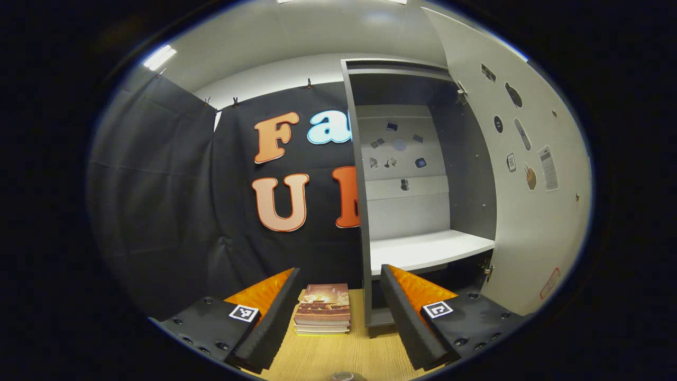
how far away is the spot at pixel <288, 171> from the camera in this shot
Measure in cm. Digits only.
80.9
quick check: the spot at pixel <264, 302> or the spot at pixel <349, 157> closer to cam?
spot at pixel <264, 302>
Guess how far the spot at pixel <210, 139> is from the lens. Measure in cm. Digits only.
79.2
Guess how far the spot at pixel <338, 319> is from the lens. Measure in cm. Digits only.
36.0
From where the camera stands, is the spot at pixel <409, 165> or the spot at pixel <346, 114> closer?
spot at pixel <409, 165>
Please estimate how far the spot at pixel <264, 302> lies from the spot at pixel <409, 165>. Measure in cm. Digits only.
65.3
